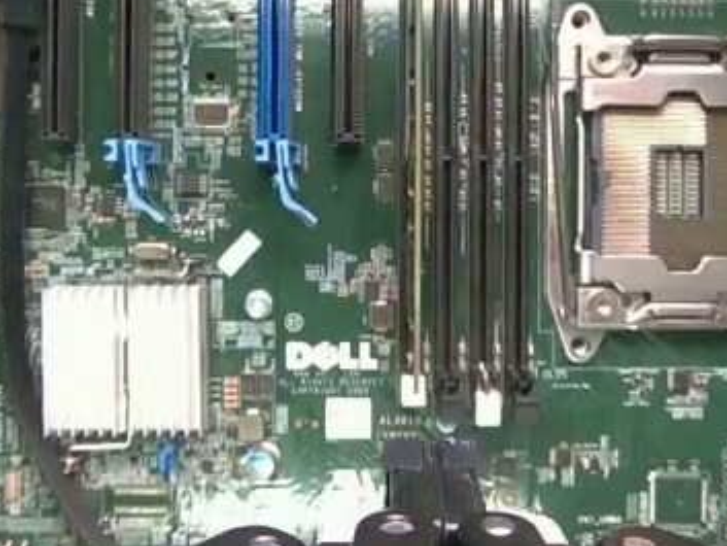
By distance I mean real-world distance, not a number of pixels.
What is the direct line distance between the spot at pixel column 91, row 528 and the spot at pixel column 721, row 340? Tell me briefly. Straight line: 188mm.
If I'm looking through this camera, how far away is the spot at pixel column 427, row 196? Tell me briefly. Somewhere near 231mm.
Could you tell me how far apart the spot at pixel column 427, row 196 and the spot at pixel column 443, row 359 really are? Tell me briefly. They're about 46mm apart.
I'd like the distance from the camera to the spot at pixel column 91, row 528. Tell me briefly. I'd estimate 234mm.
